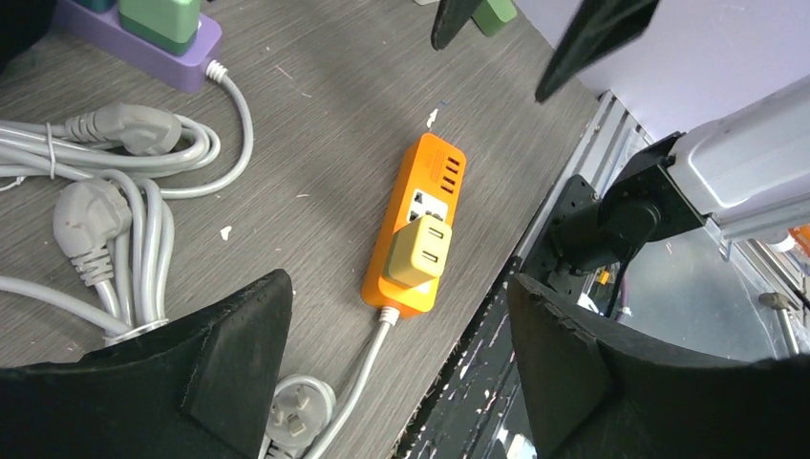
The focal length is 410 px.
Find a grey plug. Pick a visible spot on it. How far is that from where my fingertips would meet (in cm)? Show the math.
Where the fingertips would meet: at (397, 281), depth ~ 14.9 cm
Grey plug: at (91, 212), depth ~ 21.4 cm
Ahead = object depth - fingertip depth = 21.4 - 14.9 = 6.5 cm
Right of the fingertips ~ -16.2 cm
Down from the fingertips ~ -2.8 cm
Straight-line distance = sqrt(ahead**2 + right**2 + down**2) = sqrt(6.5**2 + (-16.2)**2 + (-2.8)**2) = 17.7 cm
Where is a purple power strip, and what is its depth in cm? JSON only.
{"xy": [178, 71], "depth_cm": 28.6}
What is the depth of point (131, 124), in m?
0.237
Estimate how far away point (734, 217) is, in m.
0.628
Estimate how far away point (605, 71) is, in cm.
60.9
